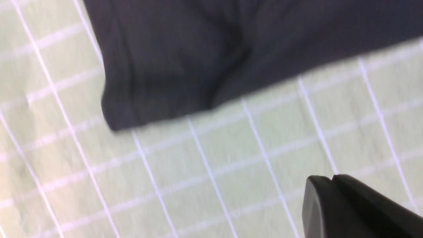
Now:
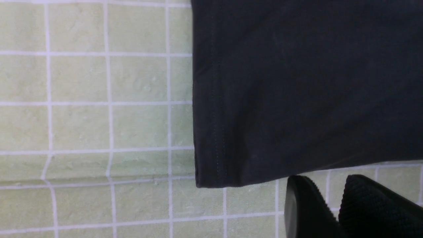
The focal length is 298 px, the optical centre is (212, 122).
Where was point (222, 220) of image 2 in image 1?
out of view
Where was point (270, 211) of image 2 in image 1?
out of view
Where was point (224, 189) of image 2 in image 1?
out of view
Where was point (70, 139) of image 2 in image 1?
out of view
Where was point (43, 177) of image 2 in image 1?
out of view
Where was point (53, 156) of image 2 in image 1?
out of view
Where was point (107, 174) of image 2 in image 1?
out of view
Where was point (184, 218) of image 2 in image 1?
out of view
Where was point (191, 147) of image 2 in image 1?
out of view
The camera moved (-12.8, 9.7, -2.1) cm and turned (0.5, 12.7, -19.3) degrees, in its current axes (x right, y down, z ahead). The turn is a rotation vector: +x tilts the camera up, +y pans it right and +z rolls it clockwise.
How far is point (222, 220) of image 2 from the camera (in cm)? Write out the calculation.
In image 1: out of view, so can't triangulate
Estimated depth ≈ 27.3 cm
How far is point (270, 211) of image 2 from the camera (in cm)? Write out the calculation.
In image 1: out of view, so can't triangulate
Estimated depth ≈ 27.8 cm
